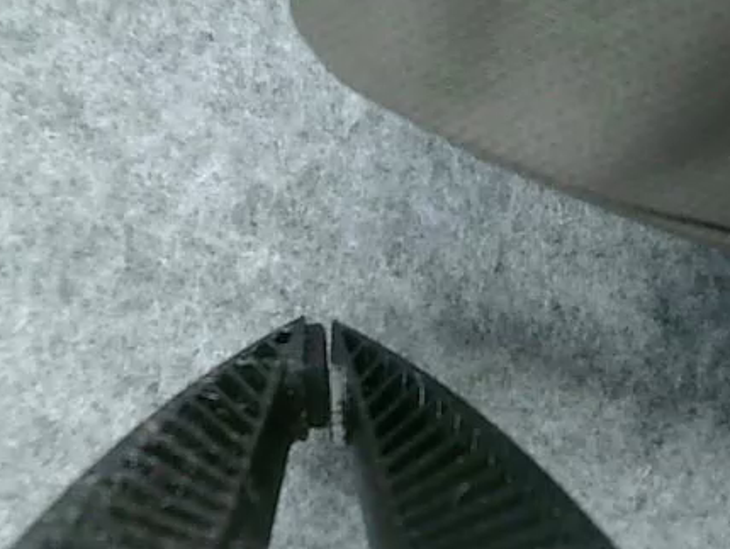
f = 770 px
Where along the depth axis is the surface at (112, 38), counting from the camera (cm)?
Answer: Roughly 13.4 centimetres.
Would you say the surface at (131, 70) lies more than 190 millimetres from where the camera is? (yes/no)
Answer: No.
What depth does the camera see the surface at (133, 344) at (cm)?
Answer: Roughly 13.4 centimetres.
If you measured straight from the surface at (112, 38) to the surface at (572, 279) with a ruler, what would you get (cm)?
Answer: Roughly 9.3 centimetres.
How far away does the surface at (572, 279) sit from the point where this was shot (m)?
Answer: Roughly 0.143 metres.
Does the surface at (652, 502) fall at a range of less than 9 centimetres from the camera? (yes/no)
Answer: No.
